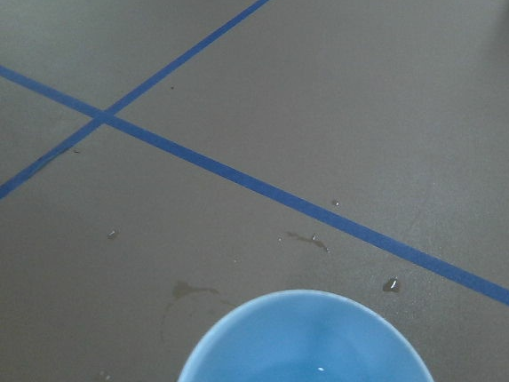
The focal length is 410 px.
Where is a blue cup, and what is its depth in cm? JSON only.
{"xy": [295, 353], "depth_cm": 16.0}
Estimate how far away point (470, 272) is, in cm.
23.8
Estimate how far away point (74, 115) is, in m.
0.318
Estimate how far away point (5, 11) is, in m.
0.417
